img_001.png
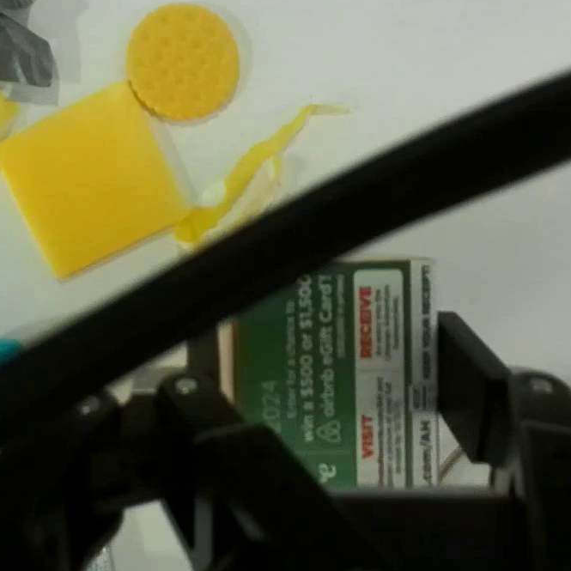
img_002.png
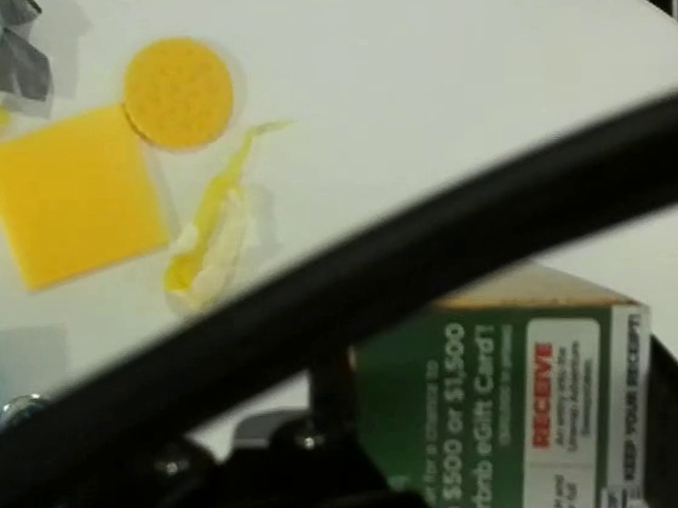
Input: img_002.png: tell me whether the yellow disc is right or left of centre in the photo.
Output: left
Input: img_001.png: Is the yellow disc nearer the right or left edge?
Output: left
